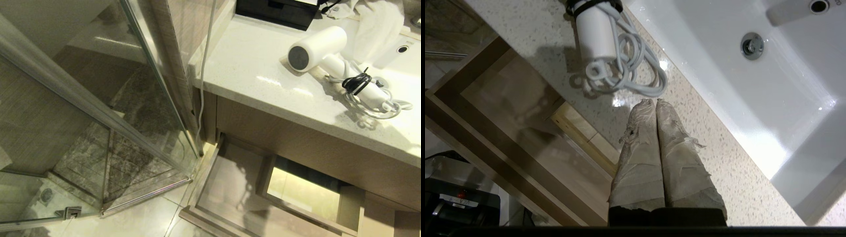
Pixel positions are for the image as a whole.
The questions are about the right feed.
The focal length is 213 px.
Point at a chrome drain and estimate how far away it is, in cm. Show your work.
Location: (751, 45)
Opposite edges: (752, 32), (752, 60)
Span in the image = 60 - 32 = 28 px
Physical span ≈ 6.2 cm
Distance from the camera = focal length · physical span / span in the image = 213 · 6.2 / 28 = 47.2 cm
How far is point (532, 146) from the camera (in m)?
0.776
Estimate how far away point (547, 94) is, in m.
0.762
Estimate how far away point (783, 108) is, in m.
0.513
